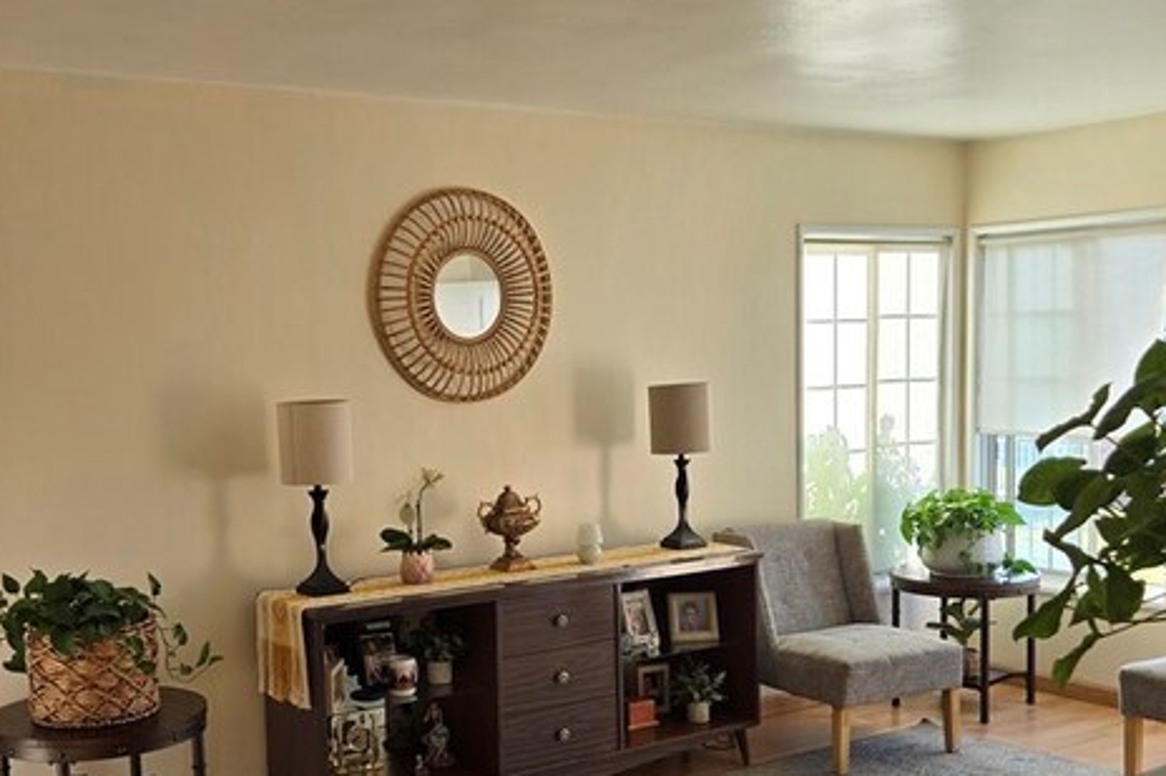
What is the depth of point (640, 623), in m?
5.508
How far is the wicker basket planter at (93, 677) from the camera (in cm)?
403.5
